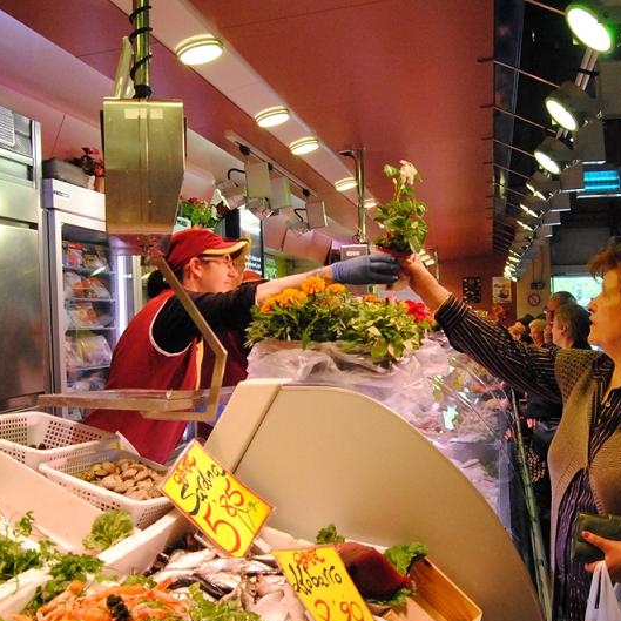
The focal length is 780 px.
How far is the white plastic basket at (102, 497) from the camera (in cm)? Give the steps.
Edges: (62, 456), (170, 511)
Actual size ≈ 31.1 cm
Size in pixels = sqrt((170 - 62)^2 + (511 - 456)^2) = 121 px
Distance from the camera = focal length * actual size / size in pixels = 780 * 31.1 / 121 = 200.5 cm
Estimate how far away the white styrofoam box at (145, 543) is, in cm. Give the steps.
Edges: (106, 572), (188, 522)
Actual size ≈ 23.7 cm
Size in pixels = sqrt((188 - 106)^2 + (572 - 522)^2) = 96 px
Distance from the camera = focal length * actual size / size in pixels = 780 * 23.7 / 96 = 192.6 cm
